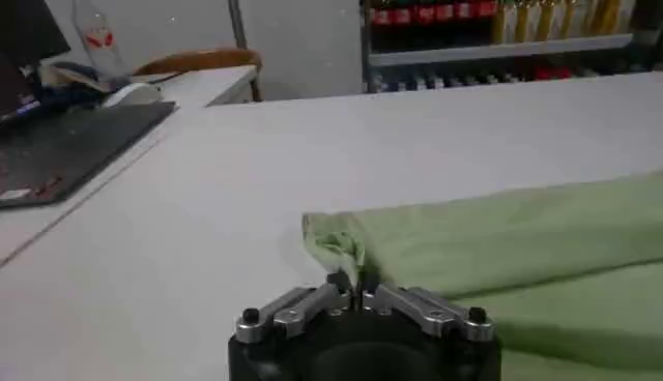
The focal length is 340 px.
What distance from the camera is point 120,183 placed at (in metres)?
0.393

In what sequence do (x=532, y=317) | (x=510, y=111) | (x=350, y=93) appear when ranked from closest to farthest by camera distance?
(x=532, y=317) < (x=510, y=111) < (x=350, y=93)

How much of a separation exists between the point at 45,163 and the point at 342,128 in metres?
0.394

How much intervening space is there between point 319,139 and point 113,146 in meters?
0.294

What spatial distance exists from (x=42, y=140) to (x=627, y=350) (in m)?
0.711

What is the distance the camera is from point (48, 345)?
207mm

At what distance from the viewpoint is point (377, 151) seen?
0.398 meters

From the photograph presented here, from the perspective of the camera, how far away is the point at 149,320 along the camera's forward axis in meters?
0.216

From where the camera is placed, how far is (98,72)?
0.783 metres

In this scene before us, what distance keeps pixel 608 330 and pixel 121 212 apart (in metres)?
0.389

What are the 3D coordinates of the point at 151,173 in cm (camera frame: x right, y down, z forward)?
(-21.8, -2.6, 41.0)

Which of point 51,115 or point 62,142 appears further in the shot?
point 51,115

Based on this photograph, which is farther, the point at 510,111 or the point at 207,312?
the point at 510,111

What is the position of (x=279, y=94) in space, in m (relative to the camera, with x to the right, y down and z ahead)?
(-0.304, -0.570, 1.942)

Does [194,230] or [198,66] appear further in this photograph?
[198,66]

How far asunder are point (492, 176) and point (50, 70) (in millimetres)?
916

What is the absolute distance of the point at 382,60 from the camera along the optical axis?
4.057 feet

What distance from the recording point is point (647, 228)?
240 millimetres

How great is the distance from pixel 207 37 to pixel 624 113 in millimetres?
1873

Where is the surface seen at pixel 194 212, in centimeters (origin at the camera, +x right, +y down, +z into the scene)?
(-13.1, 1.7, 32.4)

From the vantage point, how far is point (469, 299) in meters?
0.206

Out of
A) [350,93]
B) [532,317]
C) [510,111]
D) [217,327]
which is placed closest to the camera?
[532,317]

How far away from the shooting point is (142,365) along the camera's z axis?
0.190 metres
